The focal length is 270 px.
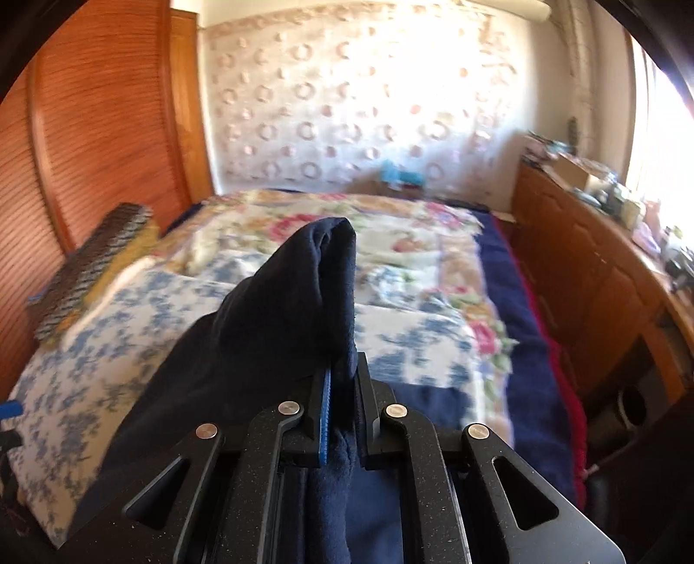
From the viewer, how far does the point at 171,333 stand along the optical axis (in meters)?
0.290

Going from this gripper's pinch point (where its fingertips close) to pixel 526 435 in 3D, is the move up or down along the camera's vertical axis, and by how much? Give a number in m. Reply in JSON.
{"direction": "down", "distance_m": 0.264}

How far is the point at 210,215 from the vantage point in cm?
115.2

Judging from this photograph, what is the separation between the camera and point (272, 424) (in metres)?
0.070

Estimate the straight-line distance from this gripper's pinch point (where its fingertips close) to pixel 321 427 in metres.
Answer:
0.058

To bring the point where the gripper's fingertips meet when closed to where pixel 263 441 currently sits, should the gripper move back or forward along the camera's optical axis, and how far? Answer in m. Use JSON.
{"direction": "back", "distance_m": 0.067}

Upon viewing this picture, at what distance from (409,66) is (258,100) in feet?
3.671

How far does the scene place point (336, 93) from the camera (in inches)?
58.97

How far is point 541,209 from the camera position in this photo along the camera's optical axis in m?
1.253

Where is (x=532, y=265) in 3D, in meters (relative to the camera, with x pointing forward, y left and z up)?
(1.385, -1.227, 0.141)

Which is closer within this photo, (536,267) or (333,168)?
(536,267)

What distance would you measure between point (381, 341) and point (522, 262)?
175.3 cm

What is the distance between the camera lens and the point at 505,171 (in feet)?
5.126

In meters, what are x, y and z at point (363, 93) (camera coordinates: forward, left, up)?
(1.469, -0.160, 1.324)

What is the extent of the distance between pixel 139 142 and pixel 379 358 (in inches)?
49.34

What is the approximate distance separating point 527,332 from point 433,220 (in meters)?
0.666

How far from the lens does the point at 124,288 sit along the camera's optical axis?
36.1cm

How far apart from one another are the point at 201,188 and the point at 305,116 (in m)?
1.062

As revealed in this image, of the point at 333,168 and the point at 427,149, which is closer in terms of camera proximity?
the point at 427,149

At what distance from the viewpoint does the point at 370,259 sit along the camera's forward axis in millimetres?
877

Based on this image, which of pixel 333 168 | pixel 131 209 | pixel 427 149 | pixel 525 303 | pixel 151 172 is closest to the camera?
pixel 131 209

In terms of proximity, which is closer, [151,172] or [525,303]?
[525,303]

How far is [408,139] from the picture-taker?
162.2 cm

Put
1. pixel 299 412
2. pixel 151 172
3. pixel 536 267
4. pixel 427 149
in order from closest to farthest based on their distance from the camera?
pixel 299 412 < pixel 151 172 < pixel 536 267 < pixel 427 149

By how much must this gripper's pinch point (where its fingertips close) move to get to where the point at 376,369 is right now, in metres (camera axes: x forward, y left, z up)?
(0.123, -0.035, -0.044)

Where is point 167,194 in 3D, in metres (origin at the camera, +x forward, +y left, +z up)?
(1.044, 0.836, 0.450)

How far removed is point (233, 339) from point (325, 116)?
192.5cm
